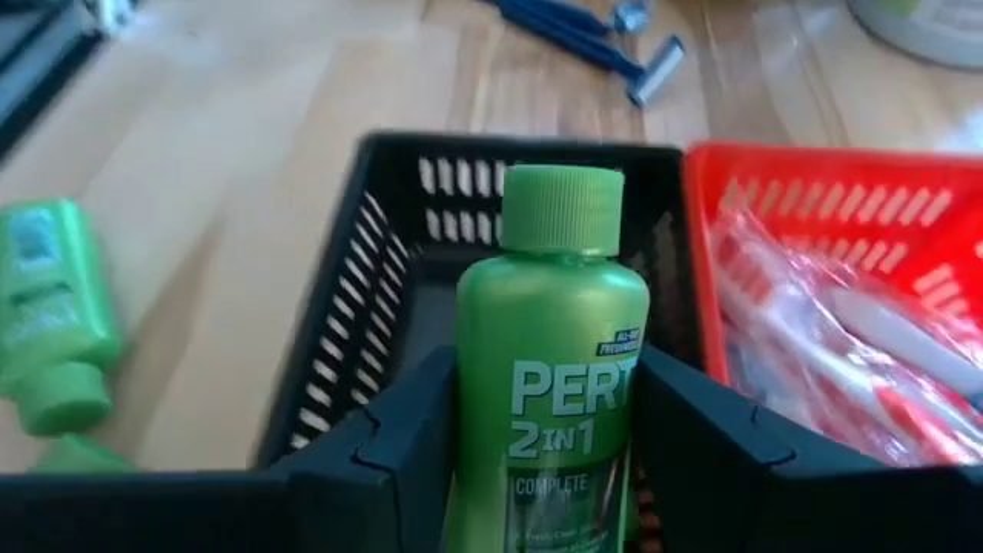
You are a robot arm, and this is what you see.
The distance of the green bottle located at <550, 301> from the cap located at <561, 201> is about 1.7 cm.
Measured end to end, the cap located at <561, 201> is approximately 2.1 cm.
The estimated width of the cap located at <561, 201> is 1.4 cm.
